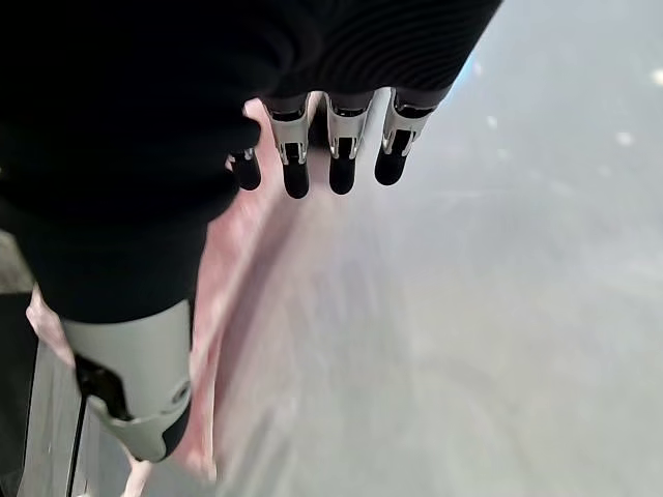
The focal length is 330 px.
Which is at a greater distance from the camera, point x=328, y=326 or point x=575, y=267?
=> point x=328, y=326
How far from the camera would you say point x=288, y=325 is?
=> 29.3 cm
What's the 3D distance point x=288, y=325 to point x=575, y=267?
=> 20.9 cm
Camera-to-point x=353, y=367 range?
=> 25.5 cm
